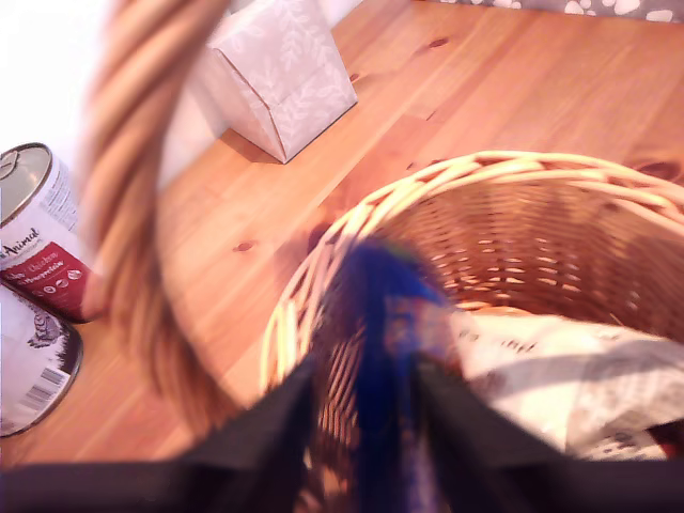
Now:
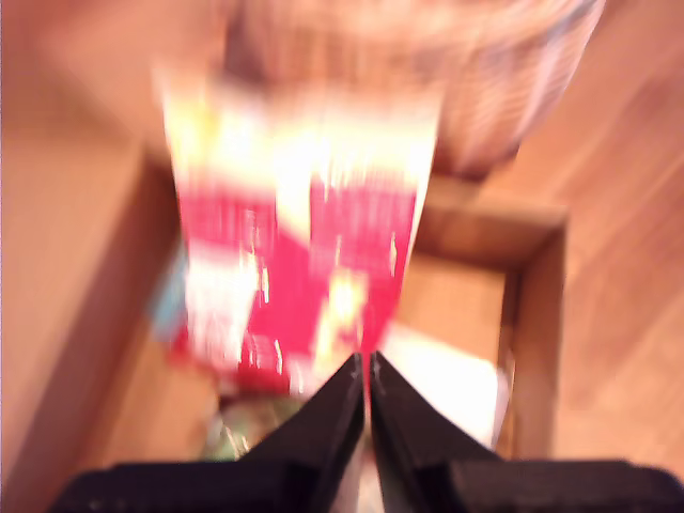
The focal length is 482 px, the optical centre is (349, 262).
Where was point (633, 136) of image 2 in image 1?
out of view
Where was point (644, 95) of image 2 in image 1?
out of view
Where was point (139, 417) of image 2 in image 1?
out of view
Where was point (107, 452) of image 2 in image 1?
out of view
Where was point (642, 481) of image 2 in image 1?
on the gripper
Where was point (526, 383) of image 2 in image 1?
out of view
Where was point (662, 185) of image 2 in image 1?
out of view
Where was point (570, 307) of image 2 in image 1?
out of view
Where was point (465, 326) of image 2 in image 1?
out of view
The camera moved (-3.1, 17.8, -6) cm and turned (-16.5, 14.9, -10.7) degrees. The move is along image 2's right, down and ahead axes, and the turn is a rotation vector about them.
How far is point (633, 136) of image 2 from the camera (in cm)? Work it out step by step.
Match in image 1: out of view, so can't triangulate
Depth by eye ≈ 30.6 cm
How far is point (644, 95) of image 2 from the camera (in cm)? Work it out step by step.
Match in image 1: out of view, so can't triangulate
Depth by eye ≈ 31.6 cm
